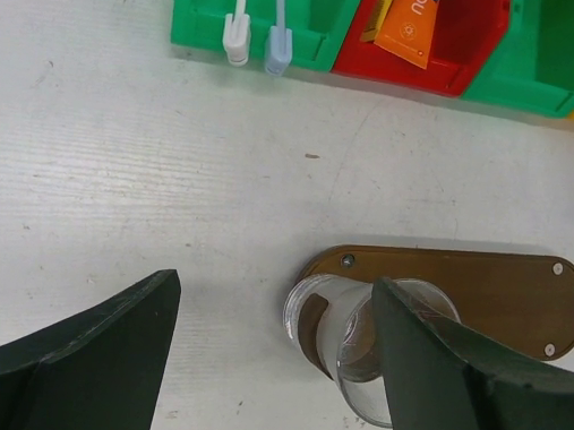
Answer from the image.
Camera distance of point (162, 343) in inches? 5.3
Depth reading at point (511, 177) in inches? 17.2
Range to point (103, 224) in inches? 12.6
